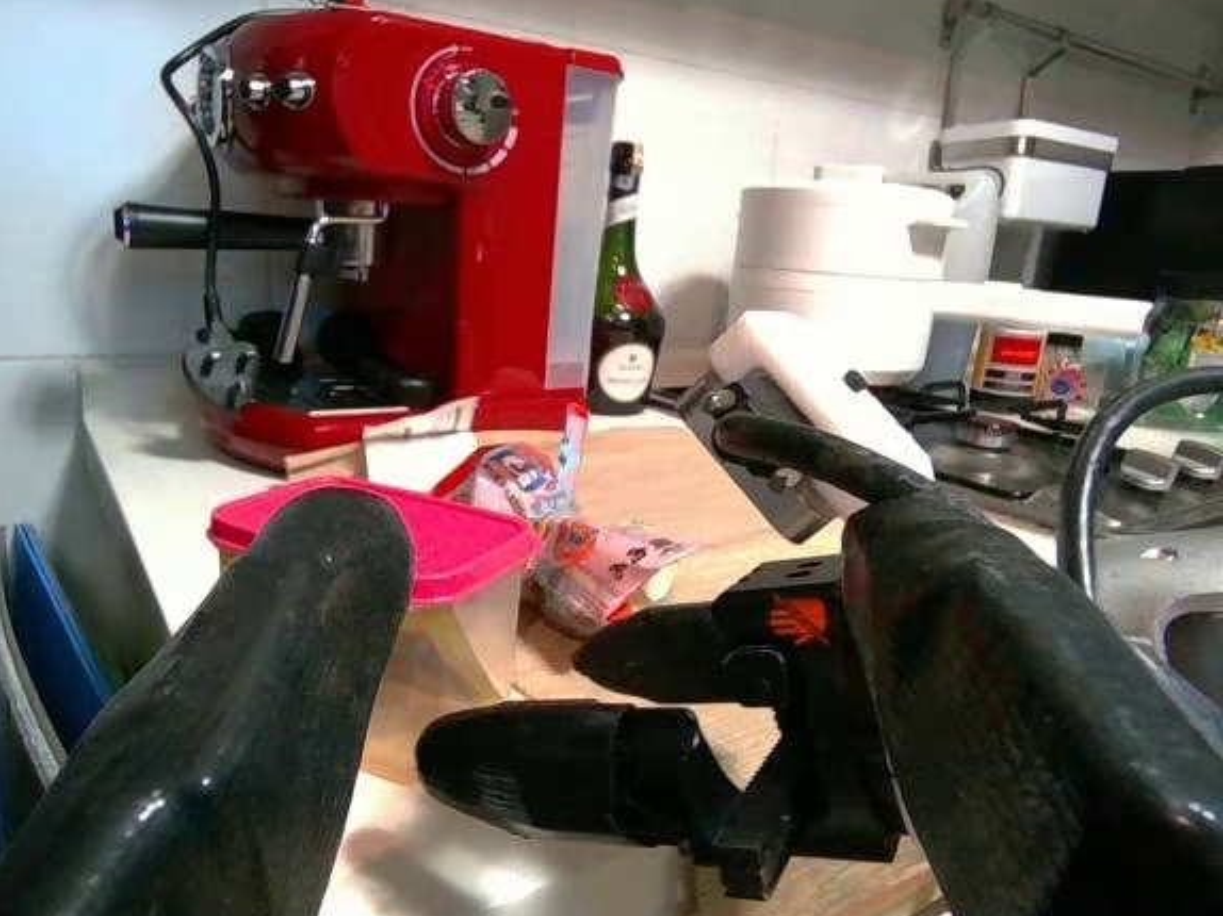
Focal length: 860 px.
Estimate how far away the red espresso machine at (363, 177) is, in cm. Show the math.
Physical size ≈ 25.0 cm
Endpoints: (333, 443), (383, 11)
Size in pixels = sqrt((383 - 333)^2 + (443 - 11)^2) = 435 px
Depth = focal length * physical size / size in pixels = 860 * 25.0 / 435 = 49.4 cm
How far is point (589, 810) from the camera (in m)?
0.176
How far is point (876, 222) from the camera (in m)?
0.726
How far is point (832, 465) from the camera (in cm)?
12.1
